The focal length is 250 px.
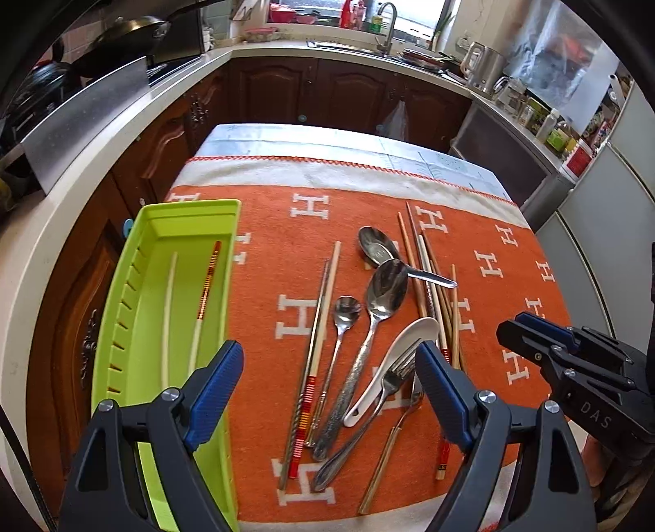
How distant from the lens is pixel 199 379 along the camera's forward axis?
3.15 inches

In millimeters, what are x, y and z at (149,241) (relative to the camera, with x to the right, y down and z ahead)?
(-198, -40, 230)

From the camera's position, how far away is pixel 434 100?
2.866 ft

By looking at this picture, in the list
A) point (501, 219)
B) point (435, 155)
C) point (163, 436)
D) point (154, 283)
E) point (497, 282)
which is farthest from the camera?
point (435, 155)

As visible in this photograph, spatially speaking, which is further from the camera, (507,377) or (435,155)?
(435,155)

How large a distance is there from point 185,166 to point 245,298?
257 millimetres

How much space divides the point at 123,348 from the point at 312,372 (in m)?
0.179

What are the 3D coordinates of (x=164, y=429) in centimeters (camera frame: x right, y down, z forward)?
(-4.9, 4.6, 5.4)

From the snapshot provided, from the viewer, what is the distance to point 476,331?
250 millimetres

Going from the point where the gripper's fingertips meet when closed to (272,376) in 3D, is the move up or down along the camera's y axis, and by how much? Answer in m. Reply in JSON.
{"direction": "down", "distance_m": 0.049}

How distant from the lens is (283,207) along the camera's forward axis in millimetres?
303

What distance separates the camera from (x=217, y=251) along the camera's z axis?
0.249 metres

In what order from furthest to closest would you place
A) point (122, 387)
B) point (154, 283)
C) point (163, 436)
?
point (154, 283) → point (122, 387) → point (163, 436)

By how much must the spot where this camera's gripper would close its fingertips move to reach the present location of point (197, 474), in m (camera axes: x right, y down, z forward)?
(-0.033, 0.017, -0.087)

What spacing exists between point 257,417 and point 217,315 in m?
0.099

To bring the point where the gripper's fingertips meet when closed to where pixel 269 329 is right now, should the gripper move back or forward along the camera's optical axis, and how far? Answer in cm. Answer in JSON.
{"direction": "forward", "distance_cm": 9.0}

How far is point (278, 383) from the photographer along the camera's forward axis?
19.6cm

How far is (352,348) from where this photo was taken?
0.732ft

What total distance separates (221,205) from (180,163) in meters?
0.443

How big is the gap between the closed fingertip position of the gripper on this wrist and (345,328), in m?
0.100

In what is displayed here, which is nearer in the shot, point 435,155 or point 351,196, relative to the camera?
point 351,196

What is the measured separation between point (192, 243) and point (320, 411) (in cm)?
21.7

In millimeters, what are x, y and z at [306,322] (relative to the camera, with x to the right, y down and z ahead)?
(-18, 41, 230)

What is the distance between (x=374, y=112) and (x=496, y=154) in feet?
1.871

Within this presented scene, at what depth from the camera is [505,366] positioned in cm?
23.1

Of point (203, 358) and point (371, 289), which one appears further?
point (371, 289)

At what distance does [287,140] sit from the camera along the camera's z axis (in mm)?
401
